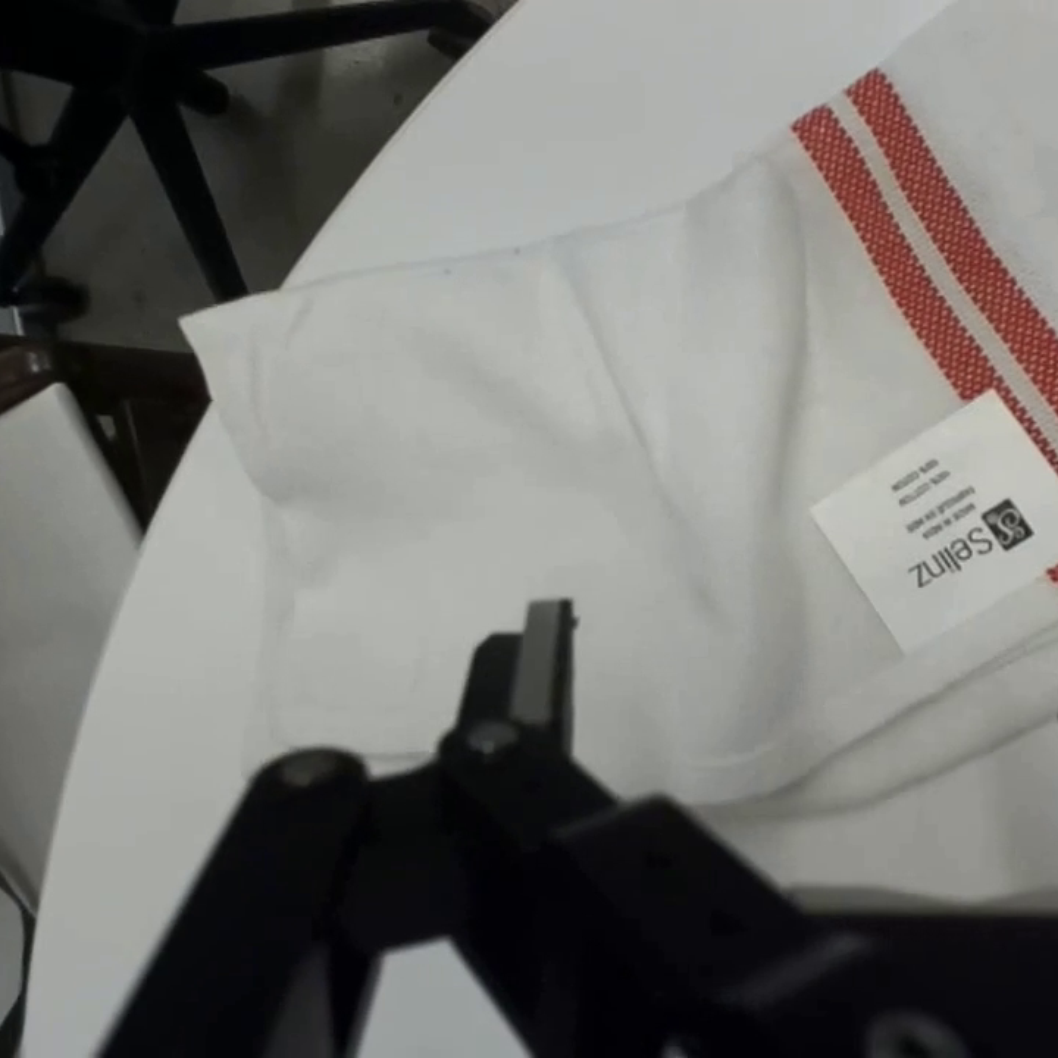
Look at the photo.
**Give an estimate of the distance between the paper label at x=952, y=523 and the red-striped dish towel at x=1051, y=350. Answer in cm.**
Around 5 cm

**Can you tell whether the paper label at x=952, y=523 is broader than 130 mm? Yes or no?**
No

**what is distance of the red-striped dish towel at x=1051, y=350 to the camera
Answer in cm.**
Around 26 cm

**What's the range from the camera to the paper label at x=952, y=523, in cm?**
Around 27 cm

